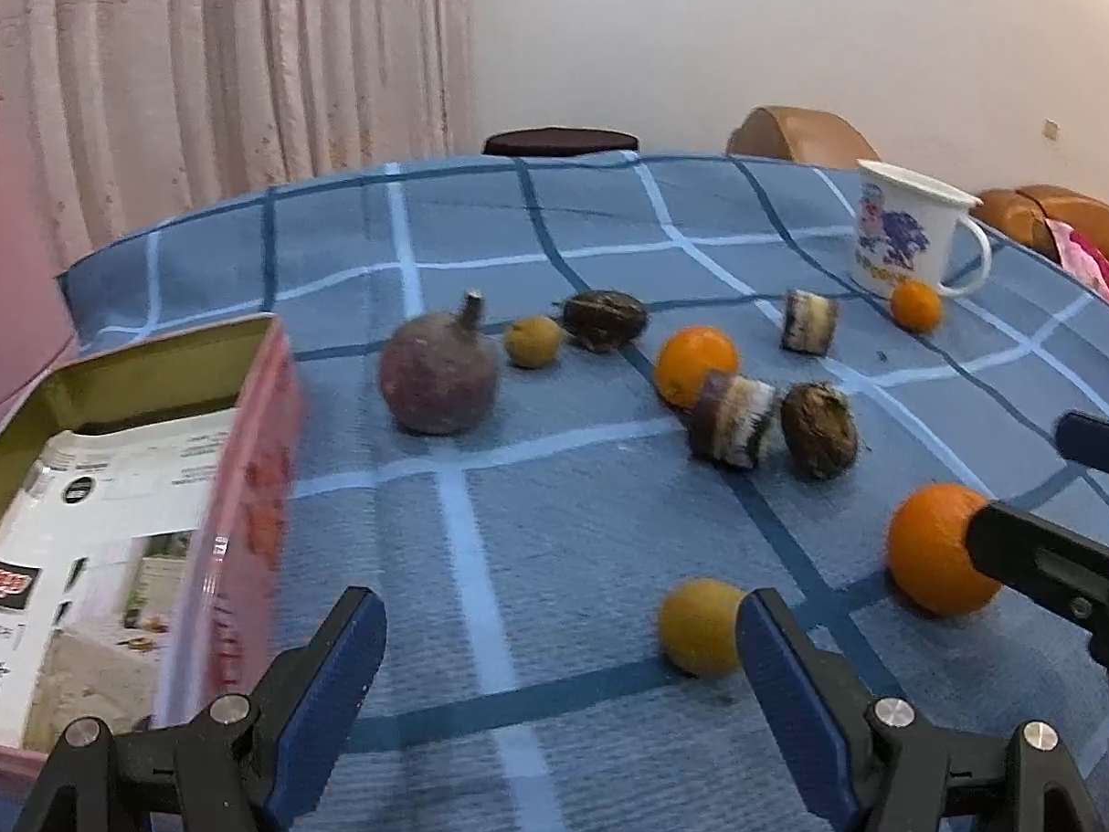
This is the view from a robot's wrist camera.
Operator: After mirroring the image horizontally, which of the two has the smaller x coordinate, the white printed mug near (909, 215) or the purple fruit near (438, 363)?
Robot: the white printed mug
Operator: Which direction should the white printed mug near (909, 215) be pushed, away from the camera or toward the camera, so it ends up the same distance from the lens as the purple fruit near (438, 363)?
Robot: toward the camera
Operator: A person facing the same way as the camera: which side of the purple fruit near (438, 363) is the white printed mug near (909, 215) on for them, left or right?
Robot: right
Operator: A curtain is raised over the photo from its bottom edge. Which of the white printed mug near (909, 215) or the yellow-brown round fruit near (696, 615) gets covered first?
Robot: the yellow-brown round fruit
